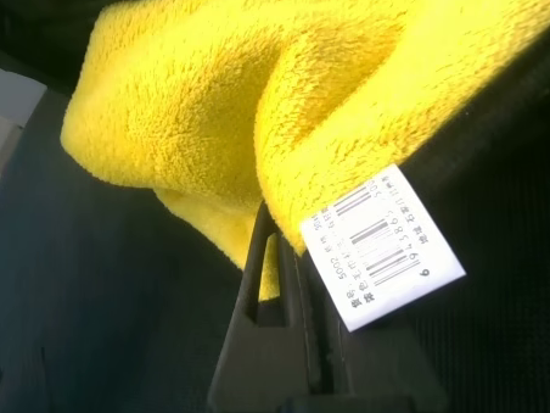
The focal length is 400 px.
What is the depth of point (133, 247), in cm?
22.3
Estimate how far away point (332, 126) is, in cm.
9.6
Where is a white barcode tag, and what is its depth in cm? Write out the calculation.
Position in the image: (383, 258)
Edge pixels: (344, 196), (407, 302)
Apparent span = sqrt((407 - 344)^2 + (302 - 196)^2) = 123 px
Physical span ≈ 2.5 cm
Depth = focal length * physical span / apparent span = 400 * 2.5 / 123 = 8.1 cm
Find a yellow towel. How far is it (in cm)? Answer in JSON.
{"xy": [253, 99], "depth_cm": 11.7}
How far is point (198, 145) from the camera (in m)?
0.124
